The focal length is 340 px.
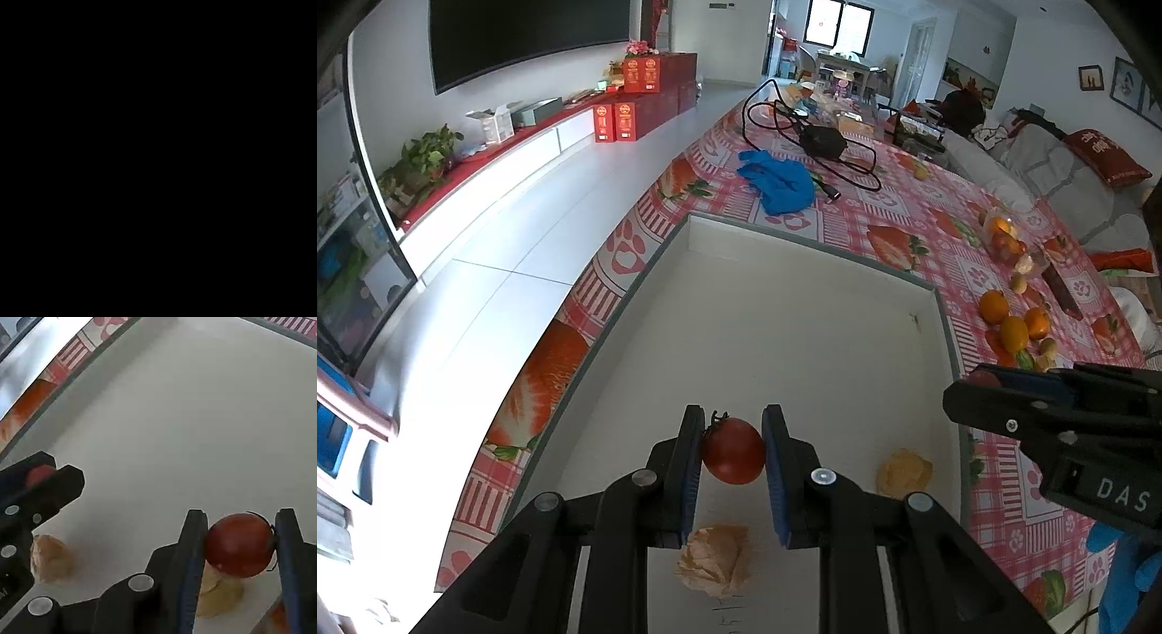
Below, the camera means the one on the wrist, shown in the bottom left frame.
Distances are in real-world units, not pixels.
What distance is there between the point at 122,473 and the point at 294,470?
0.371 feet

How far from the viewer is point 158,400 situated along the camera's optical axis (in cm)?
24.6

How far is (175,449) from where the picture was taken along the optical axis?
0.729ft

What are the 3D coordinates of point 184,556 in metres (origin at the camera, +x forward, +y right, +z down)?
(0.092, 0.007, 0.023)

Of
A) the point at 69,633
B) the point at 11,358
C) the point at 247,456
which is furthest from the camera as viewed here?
the point at 11,358

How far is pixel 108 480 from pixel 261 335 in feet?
0.481

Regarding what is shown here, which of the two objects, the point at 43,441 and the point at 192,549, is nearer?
the point at 192,549

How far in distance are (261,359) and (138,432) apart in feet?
0.342

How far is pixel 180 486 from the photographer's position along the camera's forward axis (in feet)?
0.689

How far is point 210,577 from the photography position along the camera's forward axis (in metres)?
0.160

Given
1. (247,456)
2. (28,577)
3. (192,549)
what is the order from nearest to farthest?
(192,549) → (28,577) → (247,456)

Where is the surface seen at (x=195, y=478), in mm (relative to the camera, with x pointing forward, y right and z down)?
(208, 23, 2)

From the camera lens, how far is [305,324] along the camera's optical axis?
0.750ft

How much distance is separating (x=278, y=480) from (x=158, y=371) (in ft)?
0.432

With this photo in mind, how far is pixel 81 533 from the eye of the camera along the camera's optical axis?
224 millimetres

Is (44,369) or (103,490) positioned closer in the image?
(103,490)

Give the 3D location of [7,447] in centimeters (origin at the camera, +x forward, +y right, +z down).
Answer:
(24.2, -11.9, -1.8)

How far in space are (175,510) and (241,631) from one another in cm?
8.1

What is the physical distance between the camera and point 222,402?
0.224 m

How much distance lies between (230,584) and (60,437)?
0.181 metres

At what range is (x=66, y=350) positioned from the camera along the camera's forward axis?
269 millimetres

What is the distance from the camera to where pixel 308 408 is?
0.196 m

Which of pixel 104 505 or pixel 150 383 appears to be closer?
pixel 104 505
